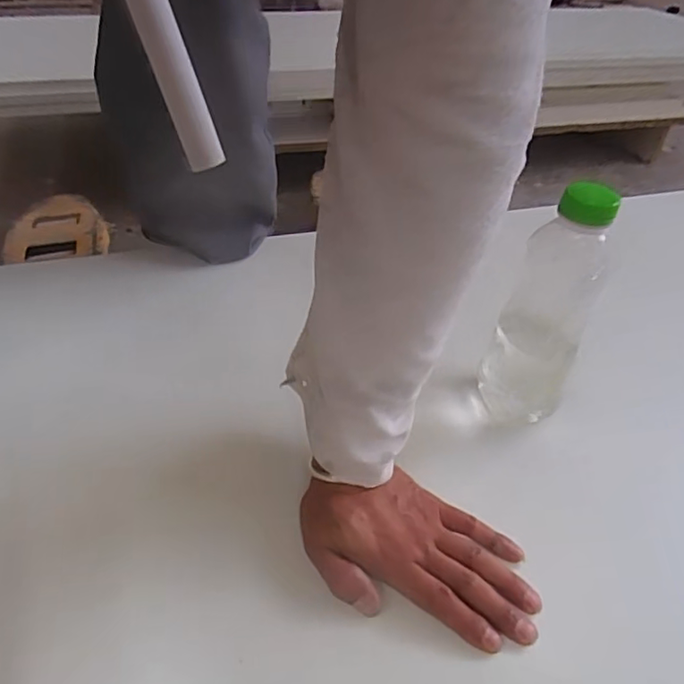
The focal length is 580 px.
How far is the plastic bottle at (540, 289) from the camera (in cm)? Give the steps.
Edge pixels: (595, 181), (504, 424)
Actual size ≈ 22.6 cm
Size in pixels = √((595 − 504)² + (424 − 181)²) = 259 px
Distance from the camera = focal length × actual size / size in pixels = 580 × 22.6 / 259 = 50.6 cm
